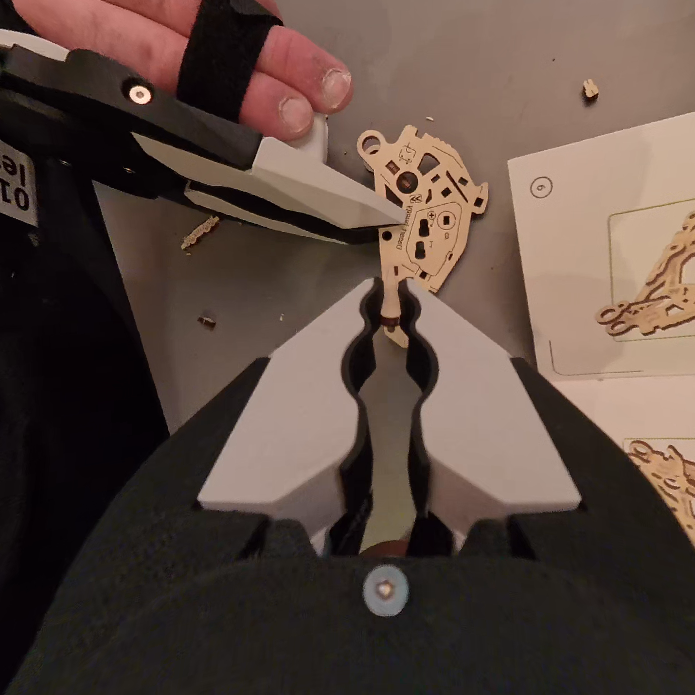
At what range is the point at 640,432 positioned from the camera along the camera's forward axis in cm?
13.6

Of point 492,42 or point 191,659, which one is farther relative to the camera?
point 492,42

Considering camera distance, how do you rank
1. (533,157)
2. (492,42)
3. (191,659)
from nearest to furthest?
(191,659) < (533,157) < (492,42)

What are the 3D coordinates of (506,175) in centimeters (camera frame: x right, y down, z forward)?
(7.0, -7.5, 15.9)

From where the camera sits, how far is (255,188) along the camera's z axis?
0.493ft

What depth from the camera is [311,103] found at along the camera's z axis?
148mm

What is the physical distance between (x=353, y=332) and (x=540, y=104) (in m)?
0.137

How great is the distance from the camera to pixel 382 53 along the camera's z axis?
186 mm

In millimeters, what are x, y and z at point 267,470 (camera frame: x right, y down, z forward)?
(-13, 21, 72)

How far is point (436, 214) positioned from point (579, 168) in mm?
68

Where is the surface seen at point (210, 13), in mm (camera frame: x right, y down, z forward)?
(-44, -110, 126)

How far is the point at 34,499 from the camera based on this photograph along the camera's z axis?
230 mm

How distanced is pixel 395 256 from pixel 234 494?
0.430 feet

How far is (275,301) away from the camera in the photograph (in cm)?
21.8

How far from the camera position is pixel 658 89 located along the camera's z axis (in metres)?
0.131

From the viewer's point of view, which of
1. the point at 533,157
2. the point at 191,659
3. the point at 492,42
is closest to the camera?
the point at 191,659

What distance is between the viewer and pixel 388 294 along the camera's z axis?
0.145 metres

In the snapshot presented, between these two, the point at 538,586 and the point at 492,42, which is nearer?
the point at 538,586

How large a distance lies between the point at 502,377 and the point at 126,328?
26.9cm

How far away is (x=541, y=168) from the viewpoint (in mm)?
110

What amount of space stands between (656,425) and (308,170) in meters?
0.159

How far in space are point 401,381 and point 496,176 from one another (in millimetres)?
101

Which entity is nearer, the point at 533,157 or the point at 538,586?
the point at 538,586
